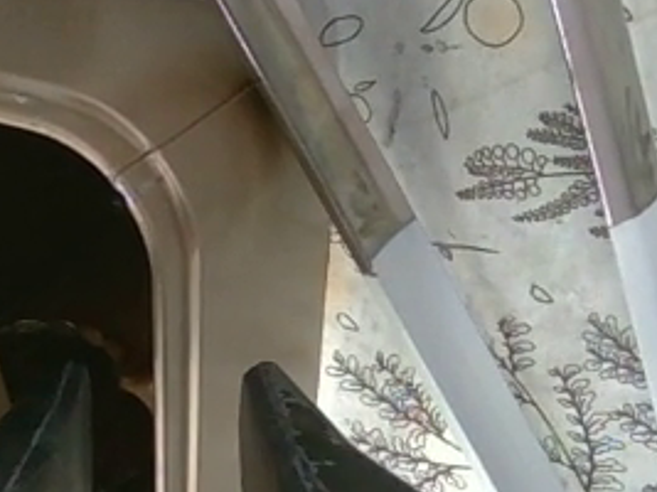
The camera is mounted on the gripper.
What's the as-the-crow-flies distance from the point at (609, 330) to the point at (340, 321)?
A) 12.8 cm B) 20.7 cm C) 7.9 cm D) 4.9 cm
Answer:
D
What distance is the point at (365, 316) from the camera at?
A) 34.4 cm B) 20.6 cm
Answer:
B
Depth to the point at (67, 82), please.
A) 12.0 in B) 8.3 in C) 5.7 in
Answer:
C
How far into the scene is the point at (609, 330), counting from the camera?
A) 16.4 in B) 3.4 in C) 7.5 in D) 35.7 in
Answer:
C
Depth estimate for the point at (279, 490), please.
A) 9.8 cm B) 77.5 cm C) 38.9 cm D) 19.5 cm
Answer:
A
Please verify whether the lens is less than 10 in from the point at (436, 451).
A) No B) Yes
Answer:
B
